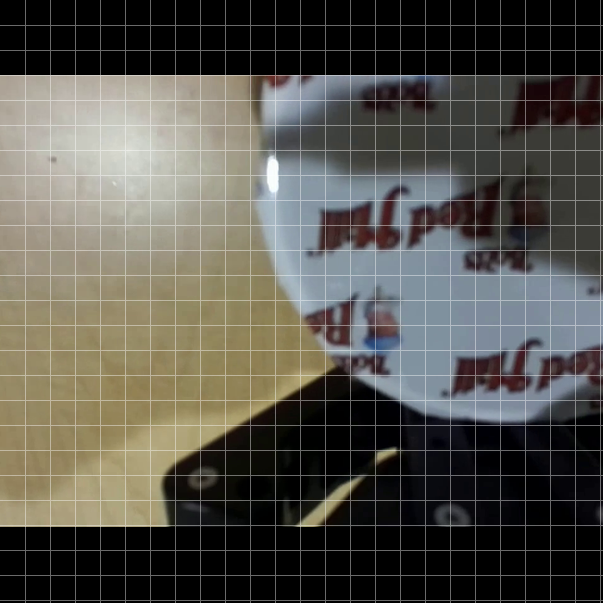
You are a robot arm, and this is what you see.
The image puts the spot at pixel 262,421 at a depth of 103 millimetres.
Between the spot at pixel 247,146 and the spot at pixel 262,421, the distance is 100 millimetres.
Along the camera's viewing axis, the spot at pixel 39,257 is 187 millimetres out.
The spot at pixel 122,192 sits 174 millimetres from the camera.
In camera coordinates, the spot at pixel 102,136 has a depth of 169 millimetres.
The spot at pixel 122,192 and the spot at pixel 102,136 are 20 millimetres apart.
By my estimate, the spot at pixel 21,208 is 182 millimetres from the camera.
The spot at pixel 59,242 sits 184 millimetres from the camera.
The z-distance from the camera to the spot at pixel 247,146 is 162 millimetres.
